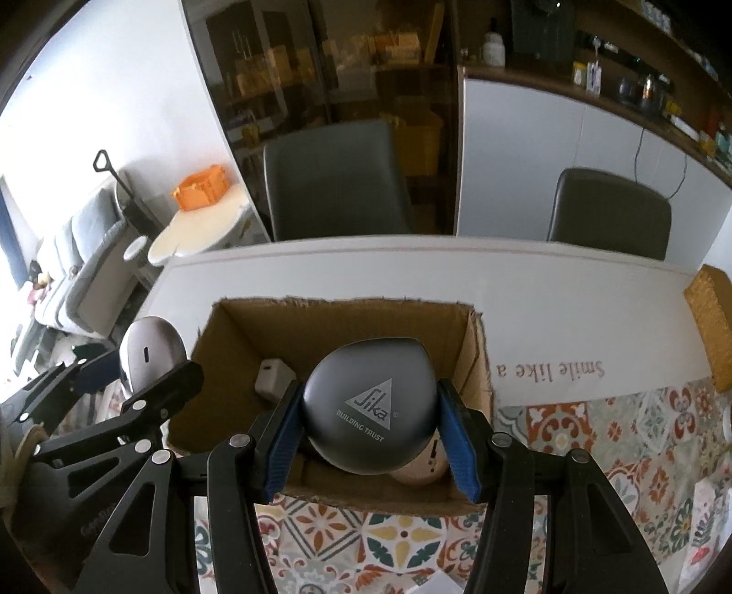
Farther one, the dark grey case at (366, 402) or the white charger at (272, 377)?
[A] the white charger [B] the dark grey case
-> A
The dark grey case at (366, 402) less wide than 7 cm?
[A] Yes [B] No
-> A
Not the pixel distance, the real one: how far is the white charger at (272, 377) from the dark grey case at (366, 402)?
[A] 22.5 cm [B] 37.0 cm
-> A
